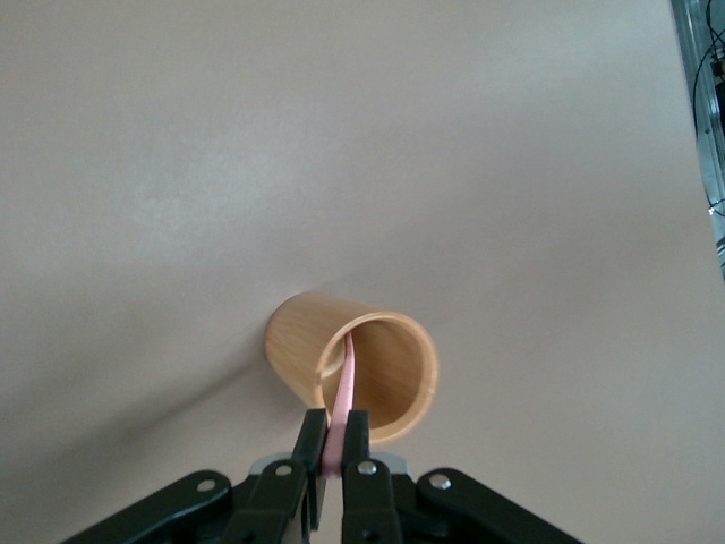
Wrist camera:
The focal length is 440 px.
Give the depth of the point at (335, 27) relative to the camera. Answer in millimetres. -> Roughly 366mm.
What is the distance between the point at (253, 149) and the point at (211, 248), measured point to point, in millimetres? -> Roughly 85mm.
wooden holder visible? Answer yes or no. -> Yes.
Point to the pale pink chopstick. Write "null" for anything that's not in the picture. -> (341, 391)
